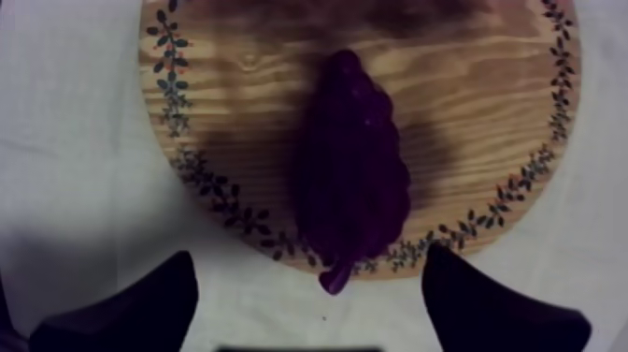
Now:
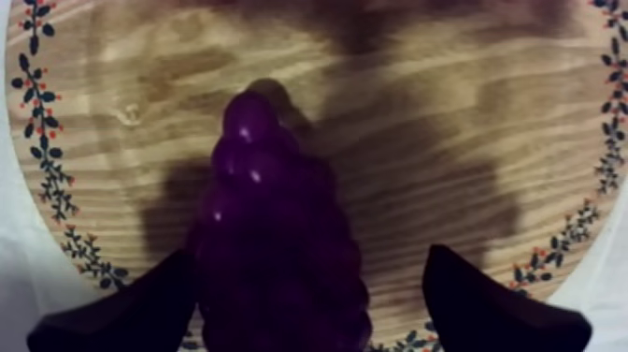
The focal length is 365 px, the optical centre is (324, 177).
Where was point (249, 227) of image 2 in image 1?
[348, 121]
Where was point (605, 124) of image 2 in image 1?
[553, 93]
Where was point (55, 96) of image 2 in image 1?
[188, 43]
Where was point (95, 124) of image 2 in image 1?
[219, 67]
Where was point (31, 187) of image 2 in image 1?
[151, 111]
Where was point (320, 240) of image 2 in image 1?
[386, 133]
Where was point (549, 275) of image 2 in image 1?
[523, 197]
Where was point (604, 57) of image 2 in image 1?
[551, 49]
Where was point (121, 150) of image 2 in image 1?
[237, 86]
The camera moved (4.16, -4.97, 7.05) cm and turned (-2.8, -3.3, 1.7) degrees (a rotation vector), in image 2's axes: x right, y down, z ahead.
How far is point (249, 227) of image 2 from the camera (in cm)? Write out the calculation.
In image 1: (348, 121)
Lens distortion: small
Without the rotation = (348, 121) rotated by (2.8, 3.3, -1.7) degrees = (368, 101)
Disparity in y = 101 − 227 = -126 px
Pixels from centre = 101 − 177 = -76 px
Depth = (focal length × move down − pixels from centre × move ahead) ÷ disparity = (365 × (-4.97) − (-76) × 7.05) ÷ (-126) = (-1814.05 − (-535.8)) ÷ (-126) = -1278.25 ÷ (-126) = 10.1 cm
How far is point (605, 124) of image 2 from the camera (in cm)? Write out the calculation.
In image 1: (553, 93)
Lens distortion: too large to triangulate
Estimated depth ≈ 13.0 cm
